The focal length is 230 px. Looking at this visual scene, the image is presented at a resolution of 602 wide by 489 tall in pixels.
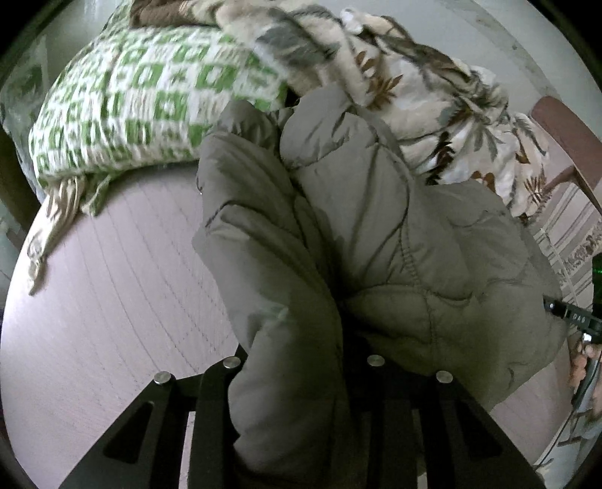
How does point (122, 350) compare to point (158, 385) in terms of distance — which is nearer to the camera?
point (158, 385)

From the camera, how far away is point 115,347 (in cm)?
19.2

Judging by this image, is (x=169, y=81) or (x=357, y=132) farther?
(x=169, y=81)

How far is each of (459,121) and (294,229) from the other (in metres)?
0.457

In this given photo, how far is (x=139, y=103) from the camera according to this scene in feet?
0.586

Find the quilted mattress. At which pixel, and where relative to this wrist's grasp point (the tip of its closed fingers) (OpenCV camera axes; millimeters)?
[113,301], offset (-236, 20, 88)

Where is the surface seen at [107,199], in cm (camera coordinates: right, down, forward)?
(-32.5, -9.8, 28.0)

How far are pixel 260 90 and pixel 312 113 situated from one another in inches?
5.13

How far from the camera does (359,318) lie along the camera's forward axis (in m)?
0.115

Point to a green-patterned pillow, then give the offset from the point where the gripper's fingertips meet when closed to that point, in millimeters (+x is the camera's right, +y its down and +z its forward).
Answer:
[151, 98], offset (-174, -222, 49)

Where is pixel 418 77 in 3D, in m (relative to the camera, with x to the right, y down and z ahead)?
(0.223, -0.338, 0.290)

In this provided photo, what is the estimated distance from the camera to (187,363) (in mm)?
207

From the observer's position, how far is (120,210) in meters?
0.278

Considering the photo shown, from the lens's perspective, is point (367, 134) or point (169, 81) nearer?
point (367, 134)

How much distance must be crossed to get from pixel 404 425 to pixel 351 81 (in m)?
0.367

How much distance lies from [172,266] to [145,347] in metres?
0.107

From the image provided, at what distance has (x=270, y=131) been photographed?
143mm

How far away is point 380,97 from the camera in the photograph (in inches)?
11.66

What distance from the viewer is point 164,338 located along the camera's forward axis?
0.216m

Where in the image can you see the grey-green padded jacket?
(376, 233)
